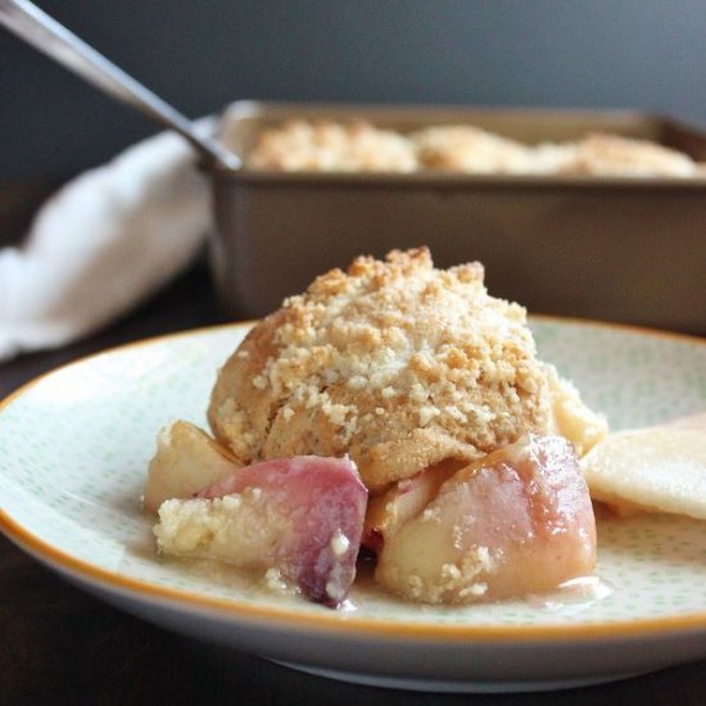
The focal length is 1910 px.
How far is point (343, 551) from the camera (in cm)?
35.1
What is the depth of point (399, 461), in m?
0.365
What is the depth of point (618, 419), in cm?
46.6
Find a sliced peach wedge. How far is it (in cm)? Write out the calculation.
Position in the image: (496, 530)
Edge pixels: (380, 582), (585, 487)
Size in pixels = √((585 - 380)² + (582 - 487)²) = 226 px
Actual size ≈ 4.2 cm
Depth = focal length · actual size / size in pixels = 1910 · 4.2 / 226 = 35.5 cm
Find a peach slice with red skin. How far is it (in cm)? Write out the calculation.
Position in the image: (279, 523)
Edge pixels: (161, 517), (361, 525)
Size in pixels = √((361 - 161)² + (525 - 517)²) = 200 px
Actual size ≈ 3.8 cm
Depth = focal length · actual size / size in pixels = 1910 · 3.8 / 200 = 36.3 cm
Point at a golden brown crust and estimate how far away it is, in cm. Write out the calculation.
Position in the image: (384, 371)
Edge pixels: (215, 392), (533, 353)
Size in pixels = √((533 - 215)² + (392 - 353)²) = 320 px
Actual size ≈ 6.5 cm
Depth = focal length · actual size / size in pixels = 1910 · 6.5 / 320 = 38.8 cm
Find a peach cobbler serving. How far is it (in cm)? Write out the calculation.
Position in the image: (388, 444)
Edge pixels: (157, 452), (603, 437)
Size in pixels = √((603 - 157)² + (452 - 437)²) = 446 px
Actual size ≈ 8.7 cm
Depth = focal length · actual size / size in pixels = 1910 · 8.7 / 446 = 37.3 cm
